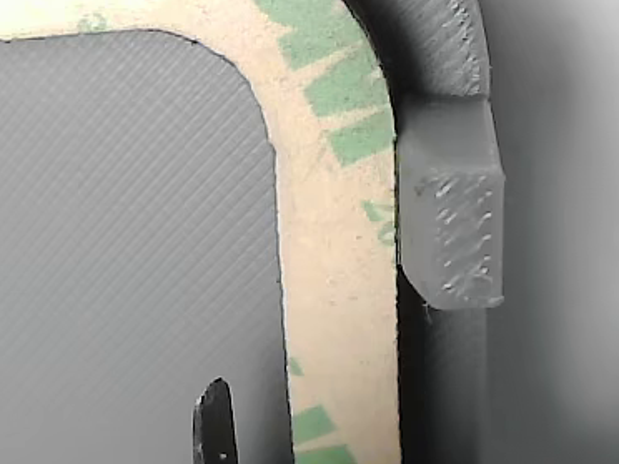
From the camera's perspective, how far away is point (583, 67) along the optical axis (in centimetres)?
15.7

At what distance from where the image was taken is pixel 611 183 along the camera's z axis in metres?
0.163

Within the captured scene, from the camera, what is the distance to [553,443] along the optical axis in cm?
18.2

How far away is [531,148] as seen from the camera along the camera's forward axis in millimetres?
162

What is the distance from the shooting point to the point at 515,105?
0.160m

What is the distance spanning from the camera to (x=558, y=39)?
15.5 centimetres

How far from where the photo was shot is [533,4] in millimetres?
154

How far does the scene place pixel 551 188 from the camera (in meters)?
0.165
